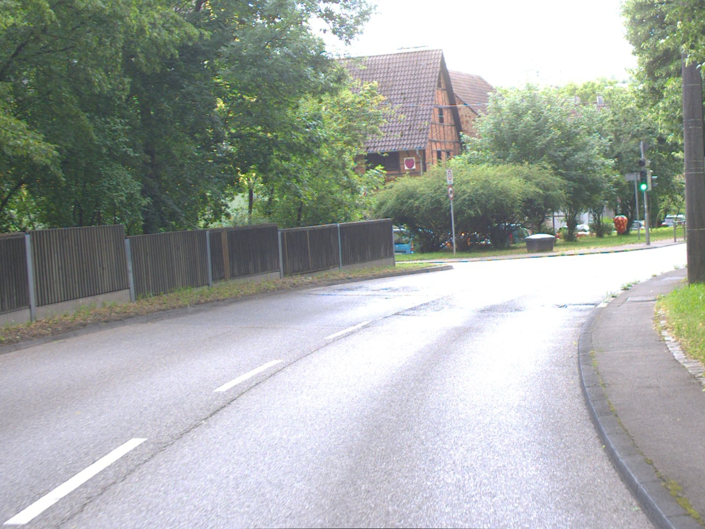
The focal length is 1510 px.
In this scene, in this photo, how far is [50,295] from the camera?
66.0 feet

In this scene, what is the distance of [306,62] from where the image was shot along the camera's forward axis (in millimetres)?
26518

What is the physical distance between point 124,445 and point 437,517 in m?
3.16

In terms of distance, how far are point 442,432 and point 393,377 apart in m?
3.94

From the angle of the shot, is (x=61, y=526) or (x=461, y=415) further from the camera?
(x=461, y=415)

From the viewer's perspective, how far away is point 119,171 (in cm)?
2447

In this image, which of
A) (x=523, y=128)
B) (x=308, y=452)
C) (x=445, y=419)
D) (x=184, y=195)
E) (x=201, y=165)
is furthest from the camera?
(x=523, y=128)

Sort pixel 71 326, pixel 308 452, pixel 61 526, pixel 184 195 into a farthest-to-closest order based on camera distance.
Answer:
pixel 184 195 → pixel 71 326 → pixel 308 452 → pixel 61 526

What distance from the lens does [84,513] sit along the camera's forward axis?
804 centimetres

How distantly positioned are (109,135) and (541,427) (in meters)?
14.2

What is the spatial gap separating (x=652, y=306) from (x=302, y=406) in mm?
12171

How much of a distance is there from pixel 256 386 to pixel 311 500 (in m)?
5.77

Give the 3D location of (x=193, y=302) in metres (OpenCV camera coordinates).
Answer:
(-2.59, 0.62, 24.71)

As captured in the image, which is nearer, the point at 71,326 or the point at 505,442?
the point at 505,442

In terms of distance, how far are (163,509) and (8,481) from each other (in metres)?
1.30

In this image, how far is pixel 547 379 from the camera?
1495 centimetres

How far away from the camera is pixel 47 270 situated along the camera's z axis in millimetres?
19990

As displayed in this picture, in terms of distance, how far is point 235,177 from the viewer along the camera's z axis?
32914 millimetres

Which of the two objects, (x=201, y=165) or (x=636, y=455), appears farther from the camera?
(x=201, y=165)

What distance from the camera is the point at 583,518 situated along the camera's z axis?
26.3 feet

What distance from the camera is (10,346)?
17493mm

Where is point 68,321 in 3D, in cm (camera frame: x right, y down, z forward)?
(-375, 75, 2000)

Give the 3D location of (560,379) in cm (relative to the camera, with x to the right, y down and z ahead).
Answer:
(206, 114, 1499)
